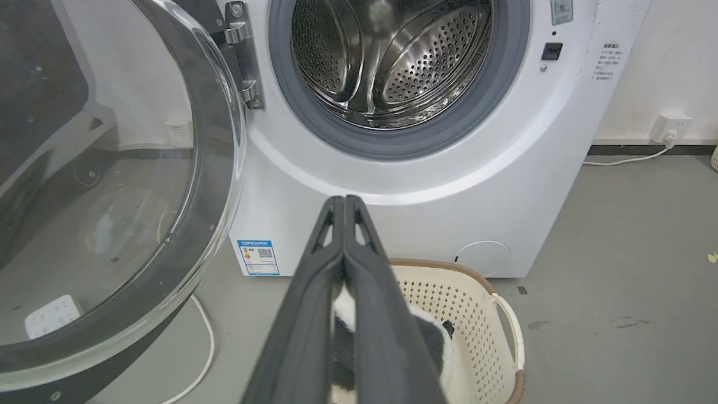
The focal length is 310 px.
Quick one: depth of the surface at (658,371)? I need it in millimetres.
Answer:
Its depth is about 543 mm.
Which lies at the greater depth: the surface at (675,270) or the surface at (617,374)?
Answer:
The surface at (675,270), by depth.
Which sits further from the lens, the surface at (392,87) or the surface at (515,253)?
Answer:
The surface at (392,87) lies farther out.
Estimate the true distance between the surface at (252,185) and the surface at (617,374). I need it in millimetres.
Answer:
Roughly 712 mm.
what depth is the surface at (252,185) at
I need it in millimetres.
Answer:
About 519 mm.
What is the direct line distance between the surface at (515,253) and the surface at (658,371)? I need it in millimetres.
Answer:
My estimate is 312 mm.
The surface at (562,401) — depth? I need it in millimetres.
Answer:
Estimated at 516 mm.
